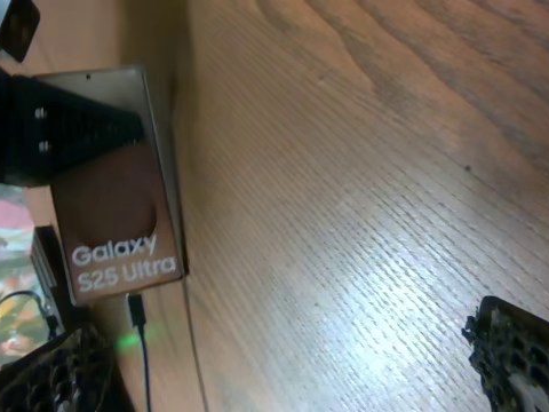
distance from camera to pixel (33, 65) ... 0.492 meters.
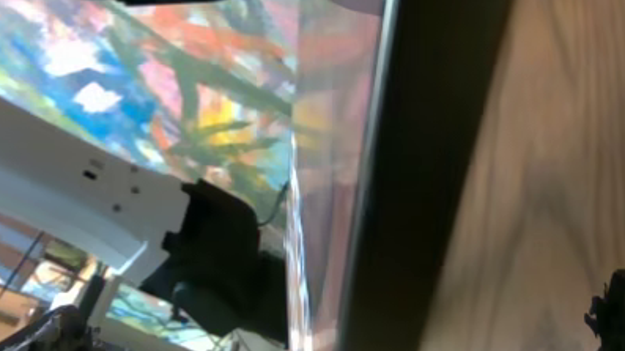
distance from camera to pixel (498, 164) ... 0.360 meters.
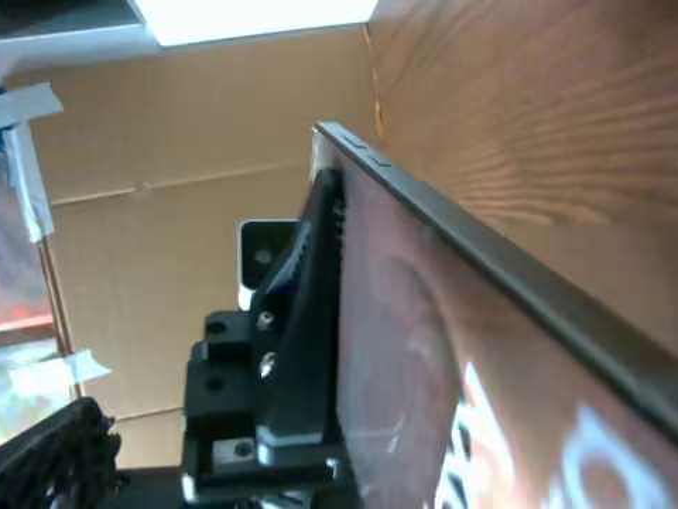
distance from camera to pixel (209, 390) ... 0.167 meters.
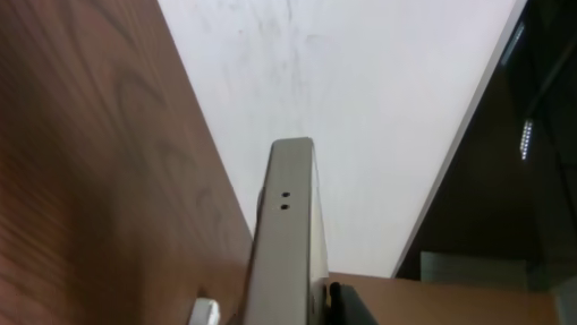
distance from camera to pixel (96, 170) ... 0.331 meters.
